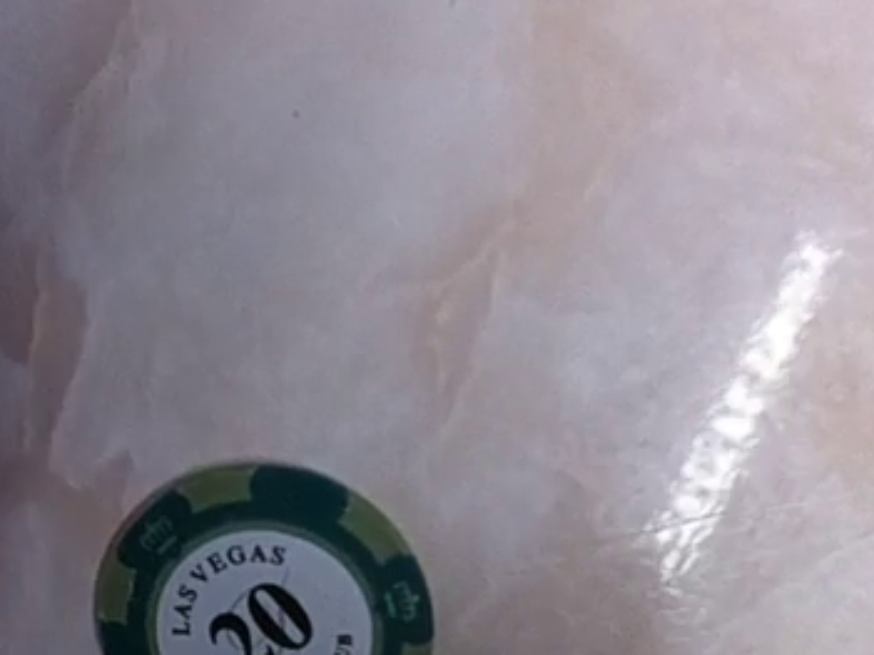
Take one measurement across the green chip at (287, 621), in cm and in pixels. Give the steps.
True span ≈ 4.1 cm
Opposite edges: (98, 621), (432, 621)
Apparent span = 432 - 98 = 334 px
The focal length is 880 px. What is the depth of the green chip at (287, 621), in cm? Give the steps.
Depth = focal length × true span / apparent span = 880 × 4.1 / 334 = 10.8 cm
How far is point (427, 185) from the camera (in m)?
0.100
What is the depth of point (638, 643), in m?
0.101
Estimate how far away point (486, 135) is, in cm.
9.9
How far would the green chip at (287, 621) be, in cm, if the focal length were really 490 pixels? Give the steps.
Depth = focal length × true span / apparent span = 490 × 4.1 / 334 = 6.0 cm
